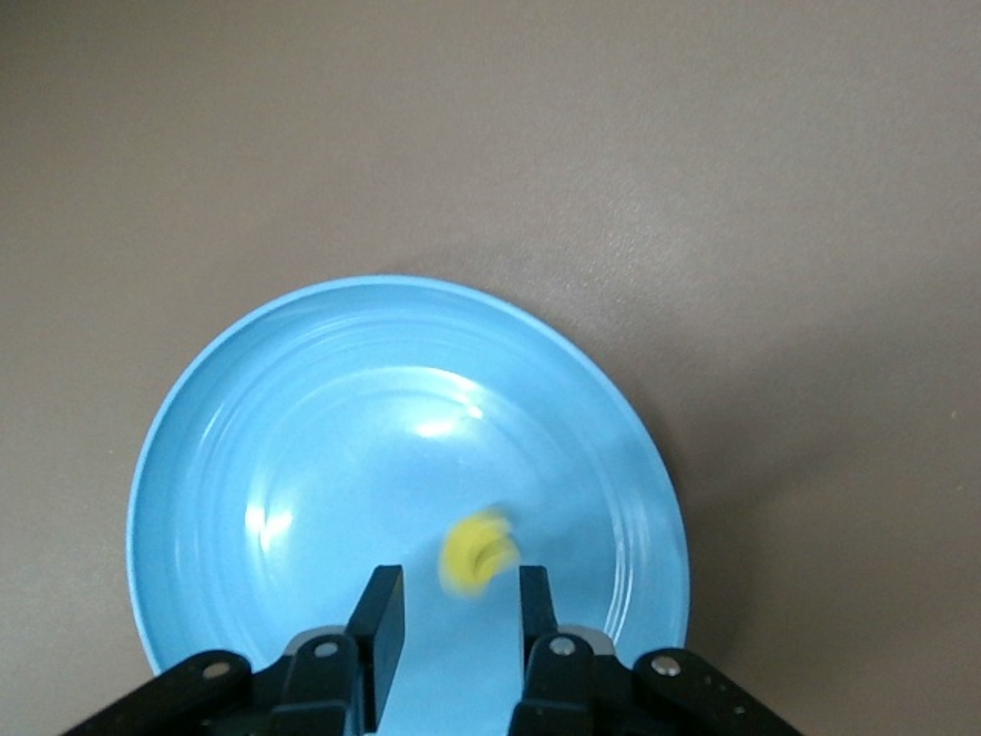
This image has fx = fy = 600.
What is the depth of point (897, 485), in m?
0.190
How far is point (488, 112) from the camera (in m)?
0.210
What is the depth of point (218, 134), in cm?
23.0
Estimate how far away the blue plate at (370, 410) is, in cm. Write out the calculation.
Actual size ≈ 19.2 cm
Opposite edges: (131, 506), (676, 506)
Size in pixels = 676 - 131 = 545 px
Distance from the camera = focal length × actual size / size in pixels = 600 × 19.2 / 545 = 21.1 cm
